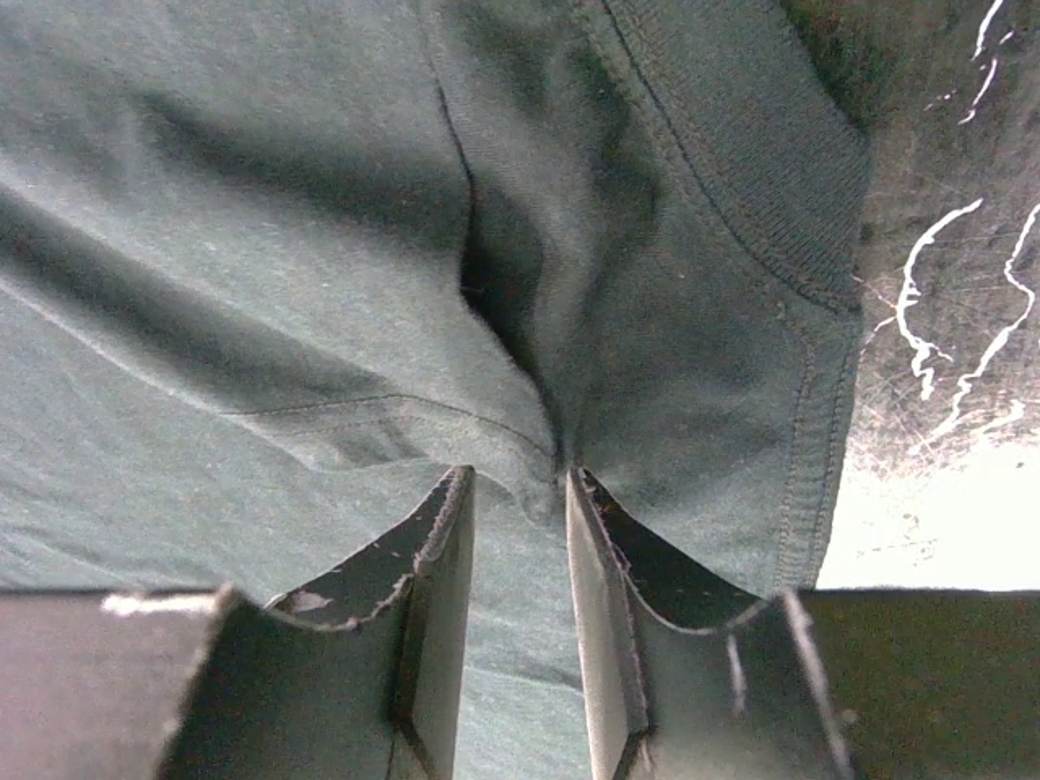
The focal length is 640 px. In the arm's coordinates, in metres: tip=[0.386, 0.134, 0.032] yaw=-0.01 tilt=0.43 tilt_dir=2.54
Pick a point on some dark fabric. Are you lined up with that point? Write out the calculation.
Dark fabric: pixel (333, 251)
Where the gripper would land: (541, 438)
Offset right in the picture: about -0.044 m
Offset up in the picture: about 0.049 m
Picture right, in the arm's axes = (cos(yaw), sin(yaw)) = (cos(-0.01), sin(-0.01)) = (1.000, -0.010)
Picture up, in the arm's axes = (-sin(yaw), cos(yaw)) = (0.010, 1.000)
Move = offset right * picture right + offset up * picture up = -0.044 * (1.000, -0.010) + 0.049 * (0.010, 1.000) = (-0.044, 0.049) m
New position = tip + move = (0.386, 0.134) + (-0.044, 0.049) = (0.342, 0.183) m
Length of the move = sqrt((-0.044)^2 + 0.049^2) = 0.066 m
Lined up (within 0.02 m)? 0.066 >= 0.02, so no
